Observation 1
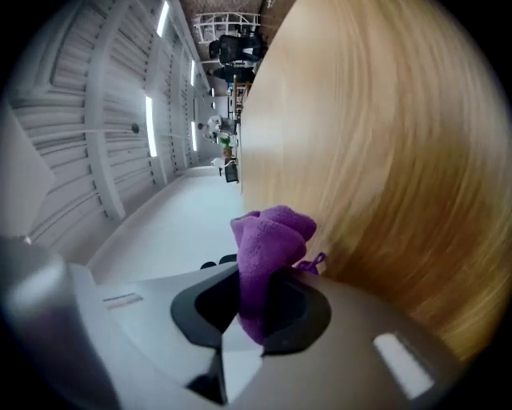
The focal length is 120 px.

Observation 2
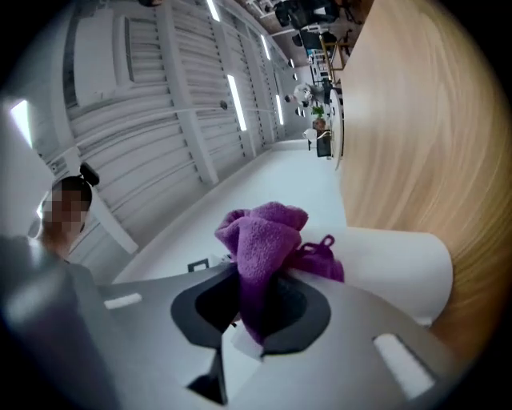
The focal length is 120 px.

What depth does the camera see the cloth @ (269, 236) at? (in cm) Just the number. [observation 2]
7.9
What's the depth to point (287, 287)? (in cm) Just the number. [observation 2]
6.3
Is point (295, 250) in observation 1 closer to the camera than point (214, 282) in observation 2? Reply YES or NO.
NO.
